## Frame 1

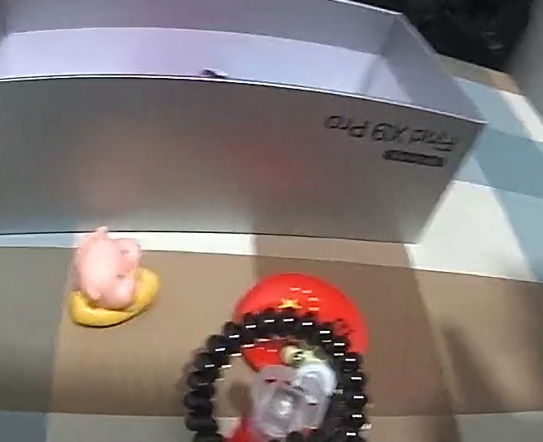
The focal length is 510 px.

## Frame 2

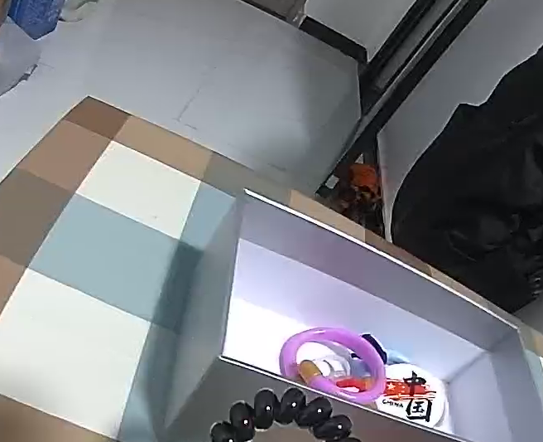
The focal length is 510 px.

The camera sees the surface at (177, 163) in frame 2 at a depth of 0.327 m.
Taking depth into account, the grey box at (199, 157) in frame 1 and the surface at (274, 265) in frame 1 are 0.047 m apart.
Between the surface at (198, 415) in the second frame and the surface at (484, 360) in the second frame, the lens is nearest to the surface at (198, 415) in the second frame.
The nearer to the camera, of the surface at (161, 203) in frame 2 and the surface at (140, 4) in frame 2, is the surface at (161, 203) in frame 2.
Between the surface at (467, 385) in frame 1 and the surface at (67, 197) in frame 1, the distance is 0.149 m.
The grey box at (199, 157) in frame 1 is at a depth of 0.160 m.
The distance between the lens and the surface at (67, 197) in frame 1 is 0.161 m.
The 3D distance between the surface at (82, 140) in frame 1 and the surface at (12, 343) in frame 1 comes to 0.065 m.
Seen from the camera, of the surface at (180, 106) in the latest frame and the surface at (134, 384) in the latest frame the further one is the surface at (180, 106) in the latest frame.
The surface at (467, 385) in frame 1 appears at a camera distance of 0.159 m.
